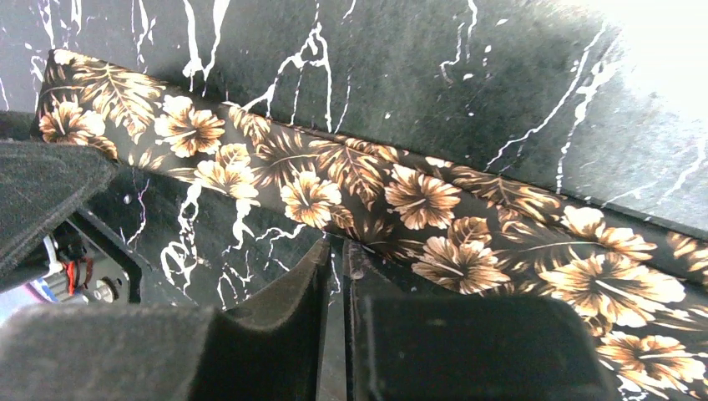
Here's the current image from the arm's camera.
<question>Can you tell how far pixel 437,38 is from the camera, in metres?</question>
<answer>0.111 m.</answer>
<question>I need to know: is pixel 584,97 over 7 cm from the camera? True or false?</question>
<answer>True.</answer>
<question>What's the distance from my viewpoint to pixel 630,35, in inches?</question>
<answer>3.5 in.</answer>
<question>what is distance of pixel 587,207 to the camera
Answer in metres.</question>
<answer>0.103 m.</answer>
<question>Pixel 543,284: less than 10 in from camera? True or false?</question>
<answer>True.</answer>
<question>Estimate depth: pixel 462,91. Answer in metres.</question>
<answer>0.113 m.</answer>
